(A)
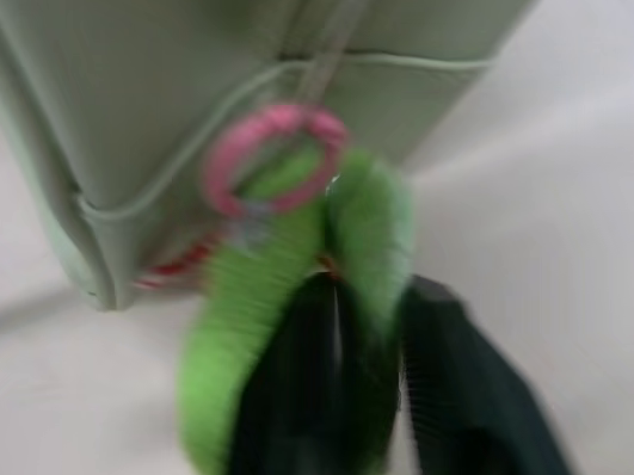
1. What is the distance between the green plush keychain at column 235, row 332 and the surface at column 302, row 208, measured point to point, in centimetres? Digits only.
2.7
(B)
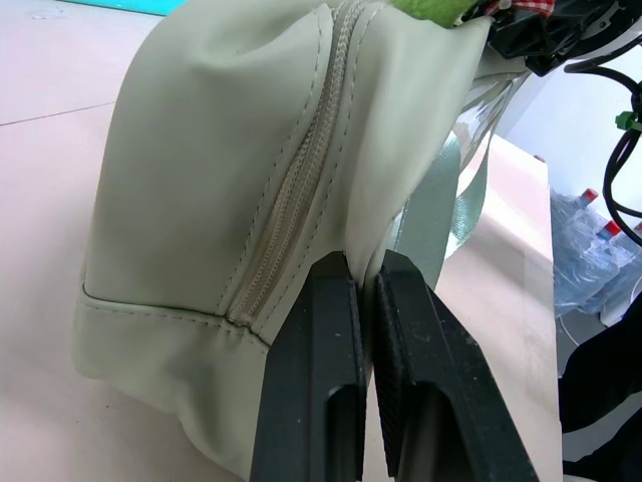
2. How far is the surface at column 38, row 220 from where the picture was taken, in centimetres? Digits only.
19.9
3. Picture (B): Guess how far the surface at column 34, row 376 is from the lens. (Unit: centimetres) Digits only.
14.7
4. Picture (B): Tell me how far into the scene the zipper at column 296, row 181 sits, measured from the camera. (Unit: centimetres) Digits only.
10.0
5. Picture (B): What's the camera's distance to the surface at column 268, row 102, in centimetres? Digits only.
9.3
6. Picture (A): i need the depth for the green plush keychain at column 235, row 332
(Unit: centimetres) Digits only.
8.8
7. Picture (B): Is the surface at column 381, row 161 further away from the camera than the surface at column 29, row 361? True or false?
False.
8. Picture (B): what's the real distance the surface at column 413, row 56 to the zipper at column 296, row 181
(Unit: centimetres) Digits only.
4.0
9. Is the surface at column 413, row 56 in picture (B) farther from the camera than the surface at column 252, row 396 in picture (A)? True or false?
True.
